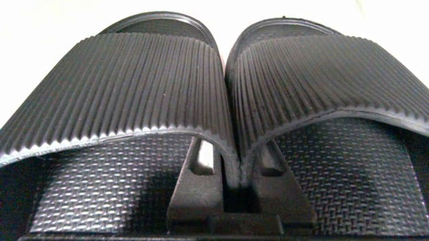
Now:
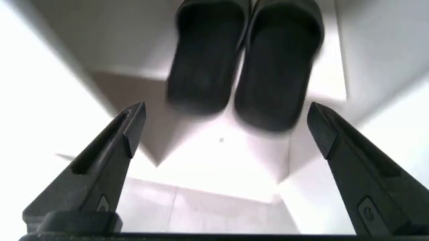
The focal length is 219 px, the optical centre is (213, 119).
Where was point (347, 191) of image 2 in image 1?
on the gripper
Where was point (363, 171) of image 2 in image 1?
on the gripper
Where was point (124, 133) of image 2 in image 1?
on the gripper
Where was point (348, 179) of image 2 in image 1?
on the gripper
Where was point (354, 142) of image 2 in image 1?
on the gripper
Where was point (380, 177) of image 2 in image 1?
on the gripper
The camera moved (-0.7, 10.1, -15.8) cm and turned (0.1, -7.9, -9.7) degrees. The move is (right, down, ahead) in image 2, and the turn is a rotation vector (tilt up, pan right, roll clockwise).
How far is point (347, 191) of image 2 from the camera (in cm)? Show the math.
In image 1: it moves with the camera, so can't triangulate
Depth by eye ~ 9.0 cm
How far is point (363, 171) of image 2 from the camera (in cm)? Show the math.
In image 1: it moves with the camera, so can't triangulate
Depth by eye ~ 8.0 cm
